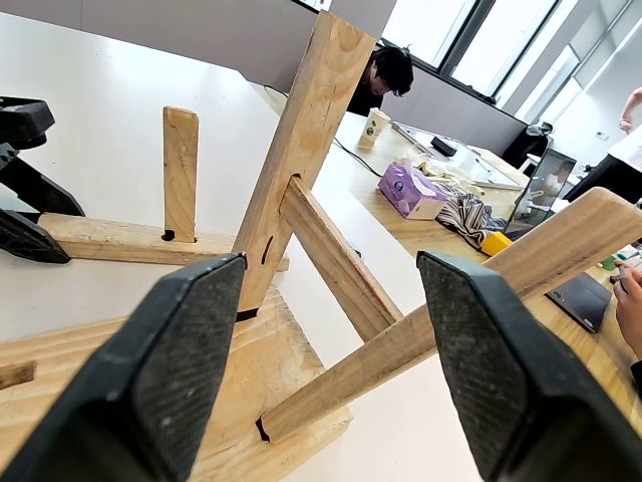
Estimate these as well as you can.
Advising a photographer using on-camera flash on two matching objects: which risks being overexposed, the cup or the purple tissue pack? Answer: The purple tissue pack
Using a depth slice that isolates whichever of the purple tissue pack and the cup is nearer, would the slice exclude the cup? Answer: Yes
